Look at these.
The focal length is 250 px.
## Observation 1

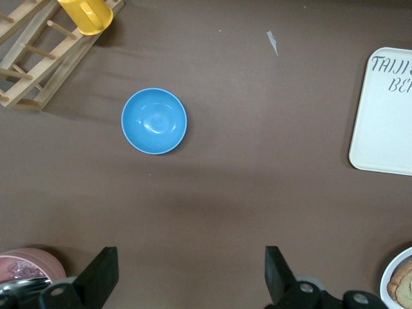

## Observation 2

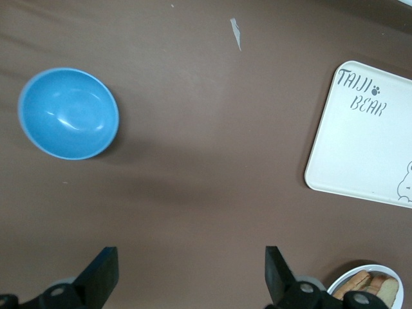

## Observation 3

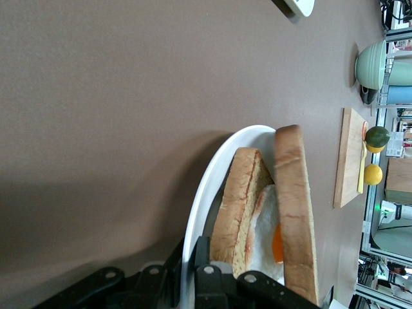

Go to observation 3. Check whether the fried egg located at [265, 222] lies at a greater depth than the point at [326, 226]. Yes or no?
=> No.
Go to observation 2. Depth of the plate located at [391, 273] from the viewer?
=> 56.7 cm.
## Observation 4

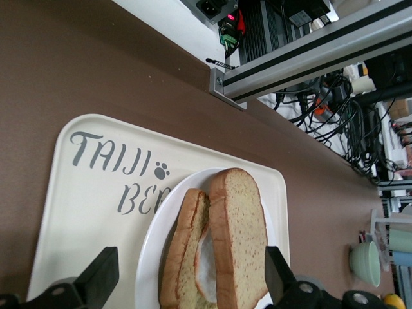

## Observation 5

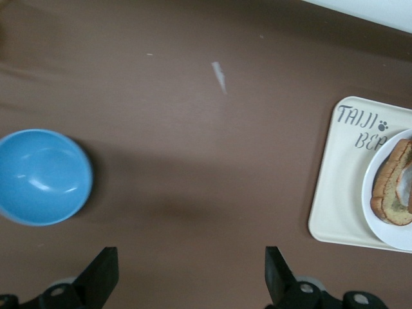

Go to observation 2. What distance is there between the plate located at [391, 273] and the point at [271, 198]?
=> 34.5 cm.
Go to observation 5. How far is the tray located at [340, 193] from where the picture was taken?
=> 45.5 cm.
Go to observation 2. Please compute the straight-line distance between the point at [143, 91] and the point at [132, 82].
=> 2.3 cm.
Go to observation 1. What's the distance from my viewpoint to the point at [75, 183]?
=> 58.4 cm.
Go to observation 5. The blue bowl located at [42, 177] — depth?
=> 37.3 cm.
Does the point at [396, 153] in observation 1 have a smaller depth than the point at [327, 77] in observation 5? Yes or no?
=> No.
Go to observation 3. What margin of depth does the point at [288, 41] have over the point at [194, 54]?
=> 11.9 cm.
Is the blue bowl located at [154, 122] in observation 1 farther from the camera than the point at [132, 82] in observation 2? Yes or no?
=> Yes.
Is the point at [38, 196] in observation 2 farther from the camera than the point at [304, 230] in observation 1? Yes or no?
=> No.
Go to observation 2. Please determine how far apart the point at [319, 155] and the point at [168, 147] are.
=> 30.5 cm.
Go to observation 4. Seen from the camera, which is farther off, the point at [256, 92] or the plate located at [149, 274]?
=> The point at [256, 92].
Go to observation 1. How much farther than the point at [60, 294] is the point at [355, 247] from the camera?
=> 49.3 cm.
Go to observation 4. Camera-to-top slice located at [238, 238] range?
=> 24.1 cm.
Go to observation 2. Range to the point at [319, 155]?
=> 51.0 cm.
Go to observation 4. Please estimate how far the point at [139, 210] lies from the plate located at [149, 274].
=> 6.0 cm.
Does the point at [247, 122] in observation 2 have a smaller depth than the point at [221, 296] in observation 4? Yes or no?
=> No.
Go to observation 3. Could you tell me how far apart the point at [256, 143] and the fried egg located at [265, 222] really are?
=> 6.3 cm.
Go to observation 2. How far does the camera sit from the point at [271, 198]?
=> 51.3 cm.
